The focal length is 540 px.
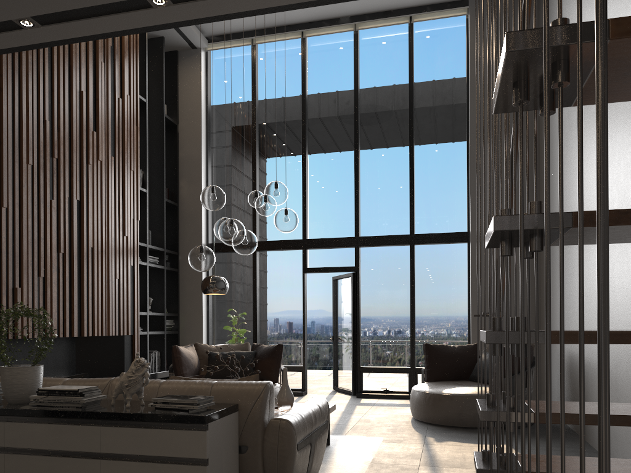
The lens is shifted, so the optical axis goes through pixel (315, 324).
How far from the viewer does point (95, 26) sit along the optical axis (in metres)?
2.73

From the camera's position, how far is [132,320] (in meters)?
7.44

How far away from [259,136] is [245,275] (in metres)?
2.33

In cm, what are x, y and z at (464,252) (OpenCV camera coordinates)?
(227, -110, 820)

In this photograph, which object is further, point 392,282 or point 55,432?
point 392,282

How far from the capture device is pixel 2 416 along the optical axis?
2.83 m

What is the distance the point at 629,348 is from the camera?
12.8 feet

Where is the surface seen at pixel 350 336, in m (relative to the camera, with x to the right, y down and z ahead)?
(0.58, 0.20, 8.76)

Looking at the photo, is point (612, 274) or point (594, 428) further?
point (594, 428)

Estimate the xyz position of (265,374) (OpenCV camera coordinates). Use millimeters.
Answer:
(-646, 650, 6936)

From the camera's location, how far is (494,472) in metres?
1.70

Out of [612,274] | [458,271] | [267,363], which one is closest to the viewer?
[612,274]

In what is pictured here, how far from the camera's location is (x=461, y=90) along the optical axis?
821cm

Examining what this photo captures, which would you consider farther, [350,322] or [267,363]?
[350,322]

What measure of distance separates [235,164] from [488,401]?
8290 mm

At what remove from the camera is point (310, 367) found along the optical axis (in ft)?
87.8

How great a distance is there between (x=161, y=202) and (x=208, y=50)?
2779 mm

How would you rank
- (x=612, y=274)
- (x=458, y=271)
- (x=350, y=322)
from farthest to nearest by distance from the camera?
(x=350, y=322), (x=458, y=271), (x=612, y=274)

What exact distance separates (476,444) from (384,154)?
5138 mm

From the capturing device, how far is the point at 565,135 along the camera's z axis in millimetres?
6001

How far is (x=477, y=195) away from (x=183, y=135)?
7797 mm

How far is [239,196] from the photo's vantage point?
29.8 ft

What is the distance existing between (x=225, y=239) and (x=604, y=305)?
14.4 ft
